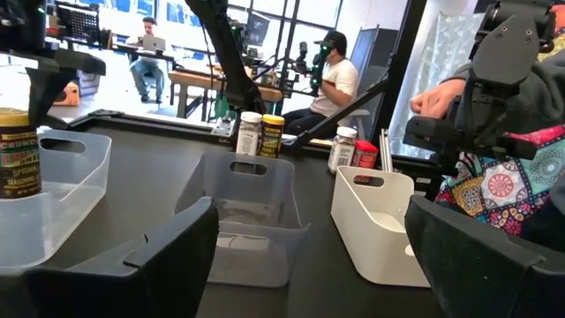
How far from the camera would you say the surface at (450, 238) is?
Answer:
approximately 8.0 cm
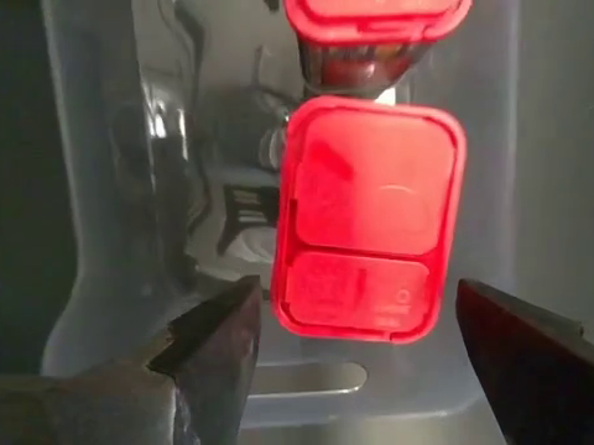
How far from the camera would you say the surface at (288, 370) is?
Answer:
approximately 21.0 cm
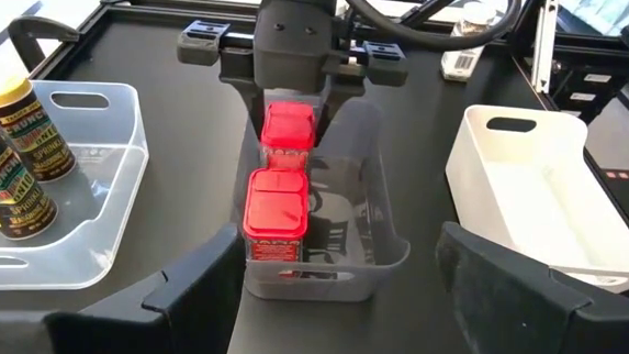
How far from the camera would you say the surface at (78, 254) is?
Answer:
approximately 26.5 cm
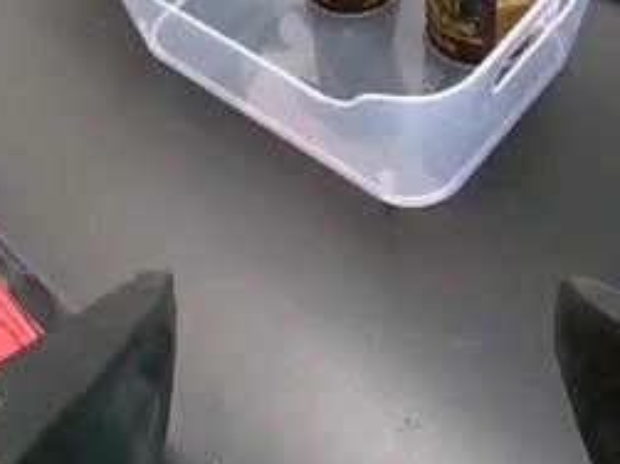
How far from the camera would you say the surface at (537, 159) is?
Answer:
approximately 33.9 cm
